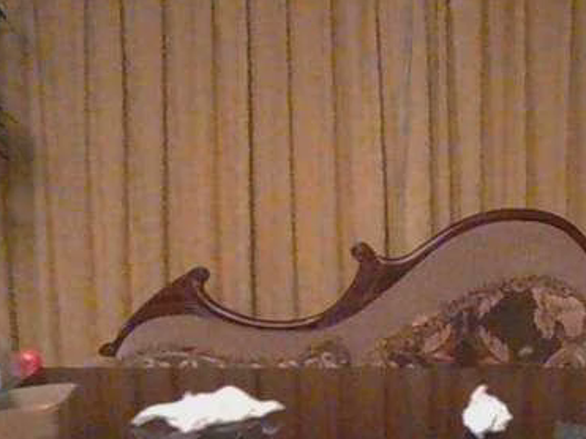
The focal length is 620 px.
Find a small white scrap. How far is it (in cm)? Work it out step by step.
Location: (195, 412)
Edges: (133, 424), (255, 398)
Apparent size = √((255 − 133)² + (424 − 398)²) = 125 px
Actual size ≈ 12.8 cm
Distance = focal length × actual size / apparent size = 620 × 12.8 / 125 = 63.5 cm
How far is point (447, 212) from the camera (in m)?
2.569
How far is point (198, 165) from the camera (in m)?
2.583
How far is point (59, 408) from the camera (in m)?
0.548
